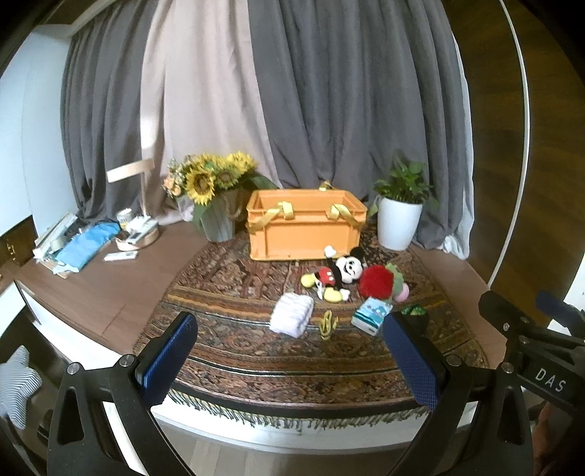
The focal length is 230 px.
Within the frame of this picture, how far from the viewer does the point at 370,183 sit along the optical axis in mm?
772

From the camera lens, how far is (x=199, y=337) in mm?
358

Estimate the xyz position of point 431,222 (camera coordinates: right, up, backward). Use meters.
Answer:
(0.462, 0.086, -0.626)

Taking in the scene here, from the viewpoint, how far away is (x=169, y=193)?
0.540 m

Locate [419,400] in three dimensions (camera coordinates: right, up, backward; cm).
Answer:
(5.1, -5.9, -6.2)

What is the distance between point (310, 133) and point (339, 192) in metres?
0.214

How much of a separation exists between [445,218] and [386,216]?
0.203 metres

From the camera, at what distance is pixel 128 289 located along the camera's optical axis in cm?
46.3

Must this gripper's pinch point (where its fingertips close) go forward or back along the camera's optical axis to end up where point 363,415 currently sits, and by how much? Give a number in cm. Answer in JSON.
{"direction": "forward", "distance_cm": 10.4}

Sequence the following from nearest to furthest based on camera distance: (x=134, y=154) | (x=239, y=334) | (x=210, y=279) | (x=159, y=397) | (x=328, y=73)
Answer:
(x=159, y=397)
(x=239, y=334)
(x=210, y=279)
(x=328, y=73)
(x=134, y=154)

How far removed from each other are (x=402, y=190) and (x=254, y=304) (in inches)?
19.97

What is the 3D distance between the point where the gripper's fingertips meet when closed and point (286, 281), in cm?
37.9

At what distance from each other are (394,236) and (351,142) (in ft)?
1.026

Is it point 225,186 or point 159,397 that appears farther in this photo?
point 225,186

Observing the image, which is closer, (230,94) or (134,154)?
(230,94)

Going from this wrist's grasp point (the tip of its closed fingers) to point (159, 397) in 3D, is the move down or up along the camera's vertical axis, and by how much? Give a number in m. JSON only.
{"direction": "down", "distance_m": 0.022}

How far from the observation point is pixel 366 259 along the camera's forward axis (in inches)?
23.36

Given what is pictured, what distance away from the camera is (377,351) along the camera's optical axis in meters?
0.330

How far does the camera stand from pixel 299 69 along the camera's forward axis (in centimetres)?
53.6

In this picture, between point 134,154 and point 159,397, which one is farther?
point 134,154

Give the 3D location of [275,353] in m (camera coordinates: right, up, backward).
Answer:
(-0.024, -0.169, -0.336)

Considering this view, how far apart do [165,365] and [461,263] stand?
77.3 centimetres

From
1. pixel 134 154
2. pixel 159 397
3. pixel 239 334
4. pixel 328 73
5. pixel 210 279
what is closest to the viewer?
pixel 159 397

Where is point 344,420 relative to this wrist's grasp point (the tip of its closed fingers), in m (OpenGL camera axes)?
(0.074, -0.197, -0.102)

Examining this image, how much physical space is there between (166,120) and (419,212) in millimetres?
907

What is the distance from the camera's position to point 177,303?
1.418 ft

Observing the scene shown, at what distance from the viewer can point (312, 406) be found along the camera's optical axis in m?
0.253
